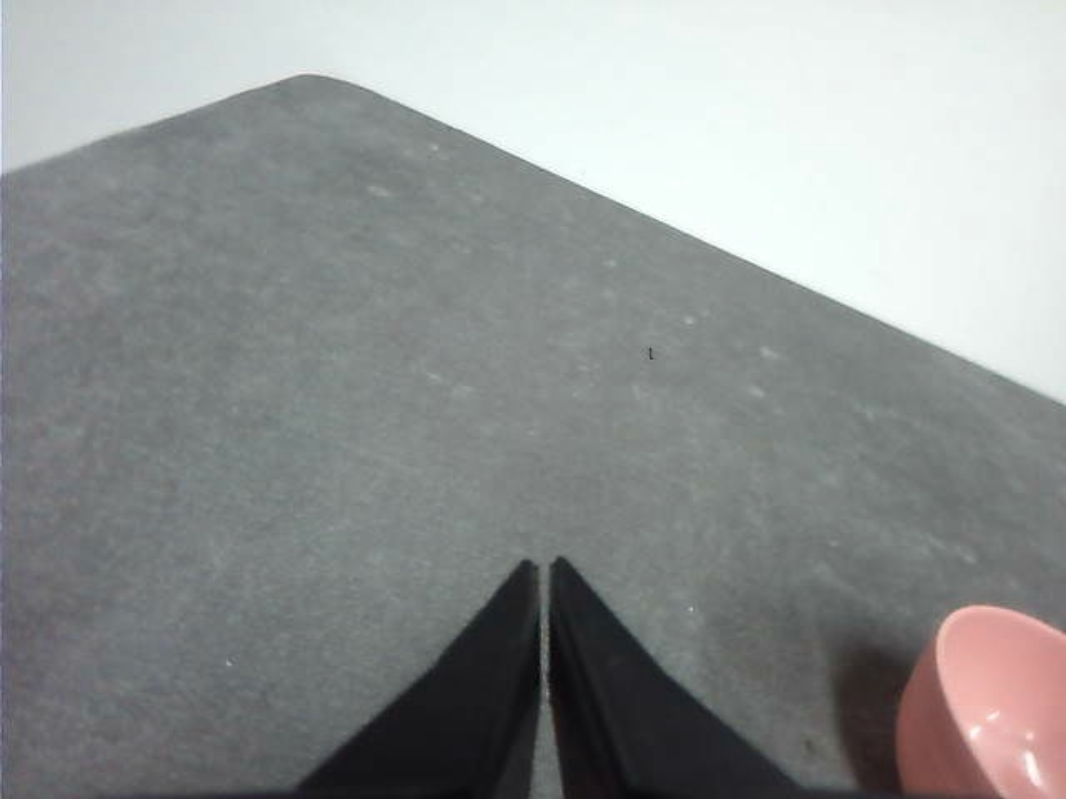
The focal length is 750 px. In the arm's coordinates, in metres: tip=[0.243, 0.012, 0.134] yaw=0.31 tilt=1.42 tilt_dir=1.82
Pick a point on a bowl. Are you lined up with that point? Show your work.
Bowl: at (983, 708)
Going straight down, the gripper lands: below the image
Error right in the image ≈ 0.215 m
Error up in the image ≈ 0.102 m
Image right, in the arm's axes = (cos(yaw), sin(yaw)) = (cos(0.31), sin(0.31)) = (0.952, 0.305)
Image up, in the arm's axes = (-sin(yaw), cos(yaw)) = (-0.305, 0.952)
Move = error right × image right + error up × image up = 0.215 × (0.952, 0.305) + 0.102 × (-0.305, 0.952) = (0.174, 0.163) m
New position = tip + move = (0.243, 0.012) + (0.174, 0.163) = (0.417, 0.175) m
Distance to move = √(0.174² + 0.163²) = 0.238 m
Lined up (within 0.02 m)? 0.238 ≥ 0.02, so no
